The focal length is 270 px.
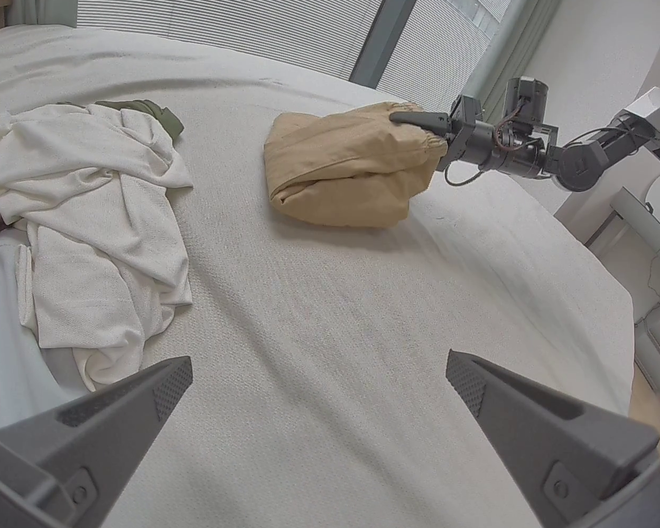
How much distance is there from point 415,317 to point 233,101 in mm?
444

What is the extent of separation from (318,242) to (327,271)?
0.114ft

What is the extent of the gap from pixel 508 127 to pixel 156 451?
45.0 cm

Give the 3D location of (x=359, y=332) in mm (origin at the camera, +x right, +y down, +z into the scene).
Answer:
(24, 55, 220)

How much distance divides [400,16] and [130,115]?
4.490 feet

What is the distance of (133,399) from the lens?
60 mm

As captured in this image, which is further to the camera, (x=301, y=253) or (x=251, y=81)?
(x=251, y=81)

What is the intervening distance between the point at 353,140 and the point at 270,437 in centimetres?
26.8

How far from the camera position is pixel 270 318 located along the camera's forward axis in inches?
7.69

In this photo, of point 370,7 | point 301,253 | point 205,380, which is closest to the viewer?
point 205,380

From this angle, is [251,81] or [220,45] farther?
[220,45]

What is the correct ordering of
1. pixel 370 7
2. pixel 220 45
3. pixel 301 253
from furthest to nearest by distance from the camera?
1. pixel 370 7
2. pixel 220 45
3. pixel 301 253

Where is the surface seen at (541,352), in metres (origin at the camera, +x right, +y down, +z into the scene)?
(0.262, 0.117, 0.290)

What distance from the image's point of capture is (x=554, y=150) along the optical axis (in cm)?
28.1

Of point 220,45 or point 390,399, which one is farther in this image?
point 220,45

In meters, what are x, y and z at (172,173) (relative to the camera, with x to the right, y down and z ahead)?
(-0.144, -0.079, 0.216)

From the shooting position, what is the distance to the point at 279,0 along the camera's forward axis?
0.805 meters

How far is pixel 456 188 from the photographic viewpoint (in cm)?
54.6

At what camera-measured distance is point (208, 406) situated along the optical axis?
0.142 metres

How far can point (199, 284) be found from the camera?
18.8cm

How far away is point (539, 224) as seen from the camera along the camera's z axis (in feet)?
2.180

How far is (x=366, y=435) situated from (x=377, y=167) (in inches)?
9.39

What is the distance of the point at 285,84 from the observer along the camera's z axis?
613mm
